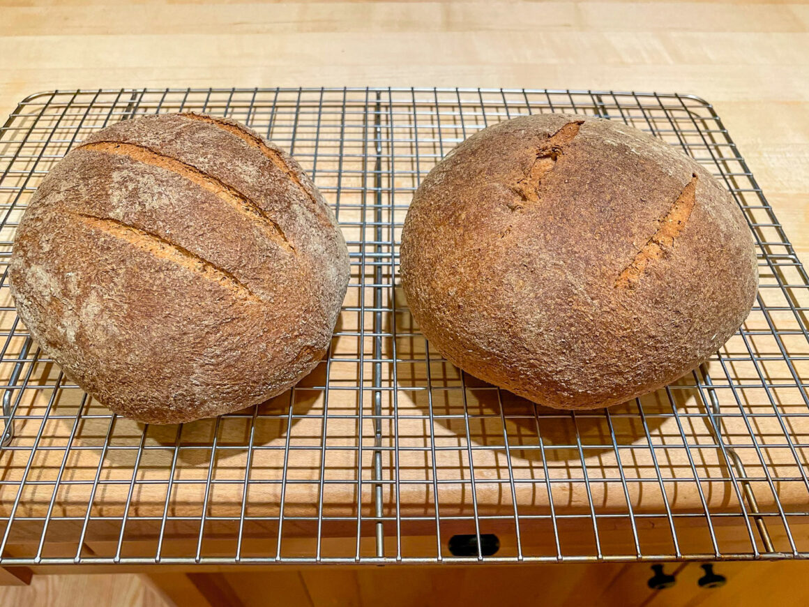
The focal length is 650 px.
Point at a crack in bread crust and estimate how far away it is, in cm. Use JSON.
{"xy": [199, 181], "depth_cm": 37.4}
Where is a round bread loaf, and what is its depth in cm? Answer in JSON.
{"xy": [575, 259], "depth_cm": 34.5}
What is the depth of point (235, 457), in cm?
39.9
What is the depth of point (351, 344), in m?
0.451
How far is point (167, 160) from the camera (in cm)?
37.7
